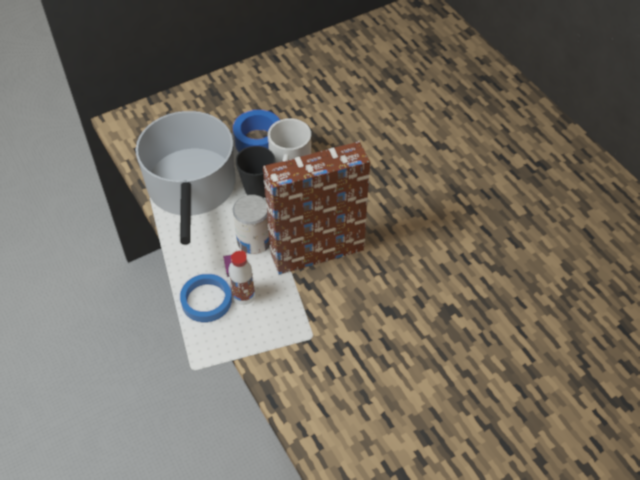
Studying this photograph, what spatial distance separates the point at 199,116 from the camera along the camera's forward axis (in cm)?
177.6

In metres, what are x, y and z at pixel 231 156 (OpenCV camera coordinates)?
(-0.185, -0.174, 1.714)

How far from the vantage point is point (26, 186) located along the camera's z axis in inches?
106.30

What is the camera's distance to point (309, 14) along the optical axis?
2170mm

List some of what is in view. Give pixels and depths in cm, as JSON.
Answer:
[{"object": "cup", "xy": [254, 165], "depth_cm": 177.5}, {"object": "can", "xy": [251, 224], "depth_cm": 160.1}]

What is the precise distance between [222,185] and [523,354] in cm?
69.7

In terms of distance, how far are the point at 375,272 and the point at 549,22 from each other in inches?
27.95

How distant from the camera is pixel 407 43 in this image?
207.8 centimetres

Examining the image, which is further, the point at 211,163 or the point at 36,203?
the point at 36,203

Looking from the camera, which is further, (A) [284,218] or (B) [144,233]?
(B) [144,233]

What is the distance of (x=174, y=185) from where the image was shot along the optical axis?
1664mm

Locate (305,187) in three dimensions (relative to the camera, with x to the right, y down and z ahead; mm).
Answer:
(-26, -94, 1467)

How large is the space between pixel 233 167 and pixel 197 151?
14.2 cm

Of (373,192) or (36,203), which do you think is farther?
(36,203)

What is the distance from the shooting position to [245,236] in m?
1.64

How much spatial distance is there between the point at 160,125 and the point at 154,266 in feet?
2.71

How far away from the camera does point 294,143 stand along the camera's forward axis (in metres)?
1.83

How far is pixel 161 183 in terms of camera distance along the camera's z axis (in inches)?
65.76
